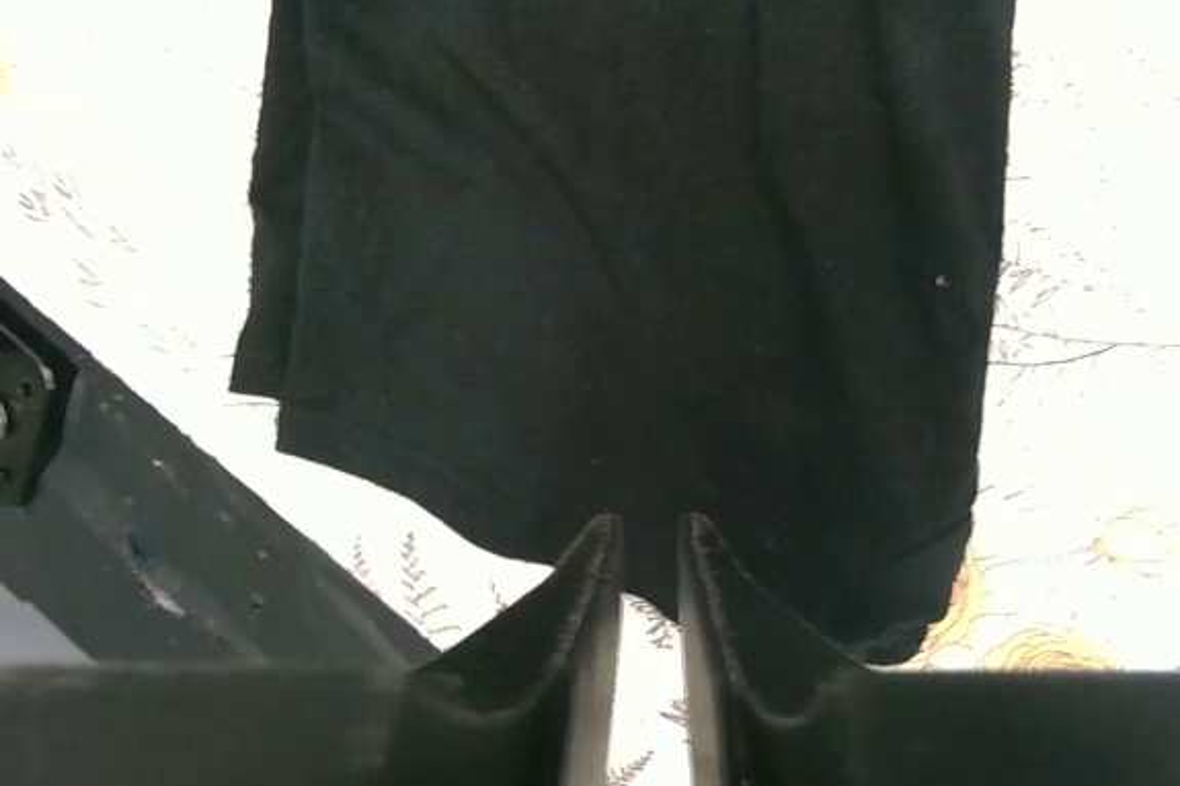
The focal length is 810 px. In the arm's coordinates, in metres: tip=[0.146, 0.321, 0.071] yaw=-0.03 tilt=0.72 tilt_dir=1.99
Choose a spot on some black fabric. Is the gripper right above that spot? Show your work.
Black fabric: at (631, 212)
Spot straight below the gripper: (719, 473)
Error right in the image ≈ -0.021 m
Error up in the image ≈ 0.058 m
Image right, in the arm's axes = (cos(yaw), sin(yaw)) = (cos(-0.03), sin(-0.03)) = (1.000, -0.030)
Image up, in the arm's axes = (-sin(yaw), cos(yaw)) = (0.030, 1.000)
Move = error right × image right + error up × image up = -0.021 × (1.000, -0.030) + 0.058 × (0.030, 1.000) = (-0.019, 0.059) m
Goal = tip + move = (0.146, 0.321) + (-0.019, 0.059) = (0.127, 0.380) m
Length of the move = √((-0.019)² + 0.059²) = 0.062 m
Lined up (within 0.02 m)? 0.062 ≥ 0.02, so no
